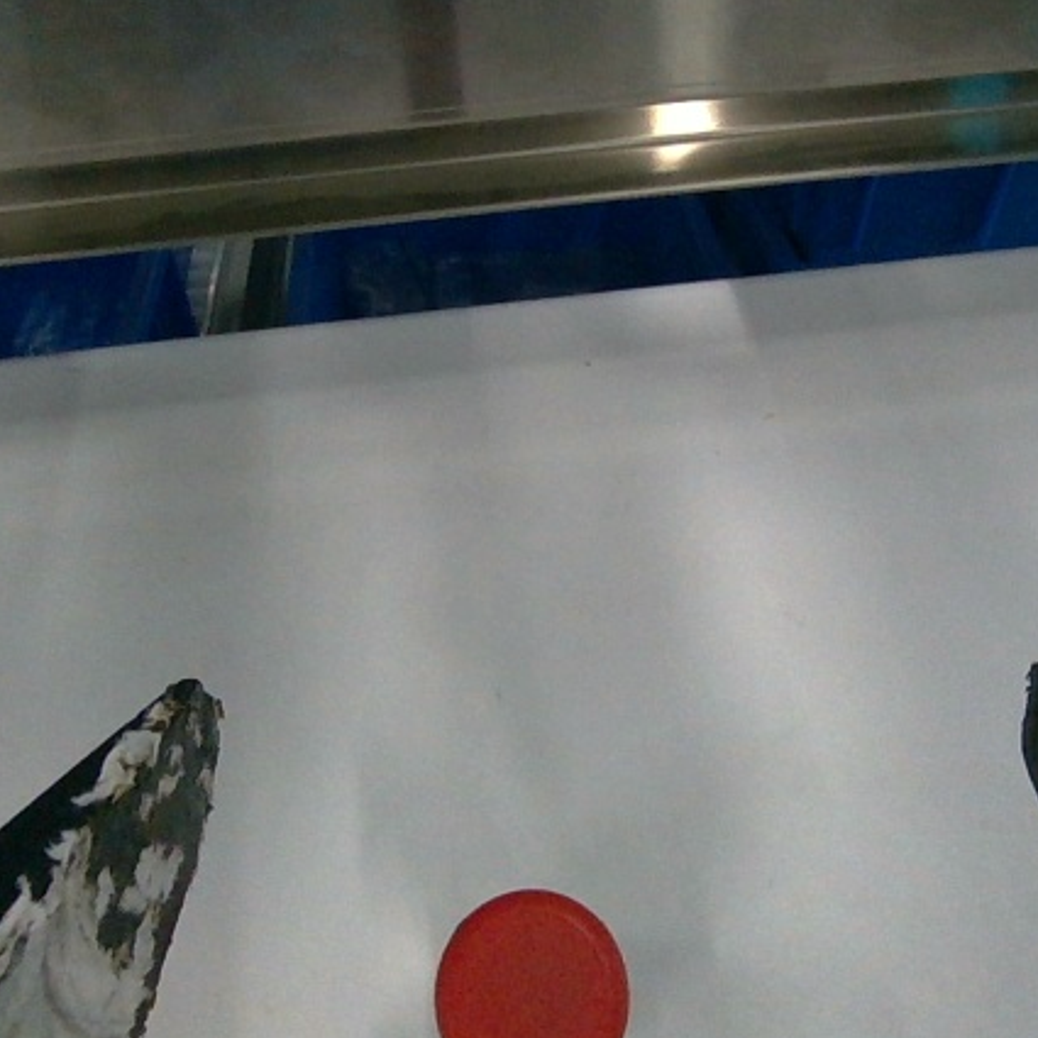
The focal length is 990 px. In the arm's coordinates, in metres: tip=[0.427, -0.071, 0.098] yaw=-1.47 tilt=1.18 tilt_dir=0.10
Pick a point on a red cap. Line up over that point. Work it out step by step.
Red cap: pixel (533, 980)
Going straight down, the gripper lands at: (604, 951)
Gap right in the image ≈ -0.014 m
Gap up in the image ≈ -0.005 m
Image right, in the arm's axes = (cos(yaw), sin(yaw)) = (cos(-1.47), sin(-1.47)) = (0.101, -0.995)
Image up, in the arm's axes = (-sin(yaw), cos(yaw)) = (0.995, 0.101)
Move = gap right * image right + gap up * image up = -0.014 * (0.101, -0.995) + (-0.005) * (0.995, 0.101) = (-0.006, 0.013) m
New position = tip + move = (0.427, -0.071) + (-0.006, 0.013) = (0.421, -0.058) m
Length of the move = sqrt((-0.006)^2 + 0.013^2) = 0.014 m
Lined up to begin with (within 0.02 m)? 0.014 < 0.02, so yes
